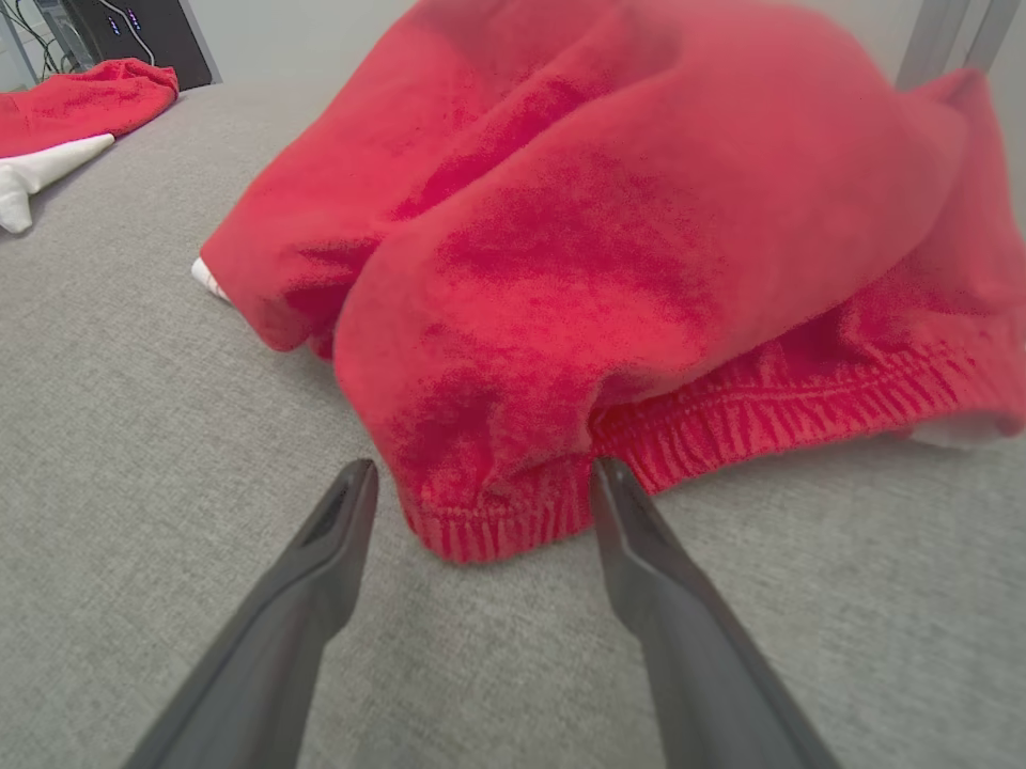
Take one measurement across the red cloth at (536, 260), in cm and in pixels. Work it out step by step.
Real size ~ 18.0 cm
Opposite edges: (255, 329), (1001, 148)
Size in the image = sqrt((1001 - 255)**2 + (329 - 148)**2) = 768 px
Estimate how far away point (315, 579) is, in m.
0.078
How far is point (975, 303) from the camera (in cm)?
11.6
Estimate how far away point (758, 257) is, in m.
0.095
